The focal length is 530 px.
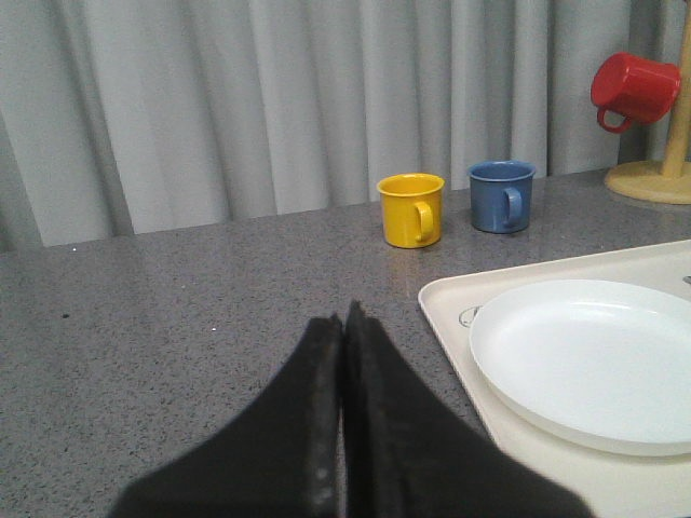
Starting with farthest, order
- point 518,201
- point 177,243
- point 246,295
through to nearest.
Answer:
point 177,243
point 518,201
point 246,295

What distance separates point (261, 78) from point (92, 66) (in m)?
0.21

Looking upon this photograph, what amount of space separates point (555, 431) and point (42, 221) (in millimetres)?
679

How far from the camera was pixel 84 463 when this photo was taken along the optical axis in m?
0.35

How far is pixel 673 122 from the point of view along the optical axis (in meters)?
0.69

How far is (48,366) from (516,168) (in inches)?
21.06

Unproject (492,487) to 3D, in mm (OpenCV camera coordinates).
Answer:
(17, 29, 60)

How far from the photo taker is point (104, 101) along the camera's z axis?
674 mm

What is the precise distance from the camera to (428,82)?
29.79 inches

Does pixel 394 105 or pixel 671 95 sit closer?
pixel 671 95

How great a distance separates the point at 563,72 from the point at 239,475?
0.82 meters

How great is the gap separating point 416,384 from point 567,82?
789 mm

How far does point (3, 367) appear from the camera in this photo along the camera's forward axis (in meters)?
0.47

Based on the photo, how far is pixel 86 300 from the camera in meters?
0.57

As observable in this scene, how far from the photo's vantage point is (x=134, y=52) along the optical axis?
2.166 feet

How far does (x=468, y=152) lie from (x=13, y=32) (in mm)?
604

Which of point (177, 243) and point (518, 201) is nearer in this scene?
point (518, 201)

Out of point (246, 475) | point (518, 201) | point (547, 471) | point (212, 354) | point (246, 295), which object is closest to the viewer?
point (246, 475)

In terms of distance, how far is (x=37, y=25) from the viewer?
0.64 metres

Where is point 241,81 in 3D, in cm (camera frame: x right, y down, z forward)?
(-14.1, -20.5, 71.0)

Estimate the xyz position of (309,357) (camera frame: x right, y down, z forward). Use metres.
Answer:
(-0.007, 0.023, 0.099)

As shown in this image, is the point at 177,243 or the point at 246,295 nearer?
the point at 246,295

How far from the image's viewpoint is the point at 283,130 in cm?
73.1
